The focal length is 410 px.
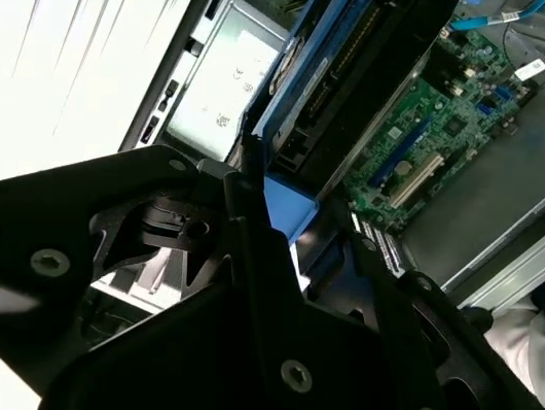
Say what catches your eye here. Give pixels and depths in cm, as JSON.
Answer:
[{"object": "ribbed tabletop", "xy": [28, 55], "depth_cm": 30.0}]

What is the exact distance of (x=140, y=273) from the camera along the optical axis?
0.610 metres

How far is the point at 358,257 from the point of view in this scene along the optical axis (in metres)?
0.114

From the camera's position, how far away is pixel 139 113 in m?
0.315

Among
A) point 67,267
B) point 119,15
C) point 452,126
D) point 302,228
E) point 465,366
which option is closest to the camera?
point 67,267

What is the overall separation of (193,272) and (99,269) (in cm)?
2.5

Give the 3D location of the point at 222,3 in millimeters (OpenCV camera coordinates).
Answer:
(-34, -138, 277)

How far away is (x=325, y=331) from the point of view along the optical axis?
0.078 m

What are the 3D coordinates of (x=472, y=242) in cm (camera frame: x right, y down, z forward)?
(20.9, 3.9, 42.7)

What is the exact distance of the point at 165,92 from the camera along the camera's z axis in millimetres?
308

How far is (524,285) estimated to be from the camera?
2.081 ft

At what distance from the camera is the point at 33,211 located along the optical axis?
0.235 feet

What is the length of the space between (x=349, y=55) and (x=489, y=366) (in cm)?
9.2

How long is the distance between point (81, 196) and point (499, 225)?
415 millimetres

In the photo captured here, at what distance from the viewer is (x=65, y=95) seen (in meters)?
0.314

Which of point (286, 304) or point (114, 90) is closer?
point (286, 304)

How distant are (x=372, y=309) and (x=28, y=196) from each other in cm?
7.5

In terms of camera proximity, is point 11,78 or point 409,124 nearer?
point 11,78
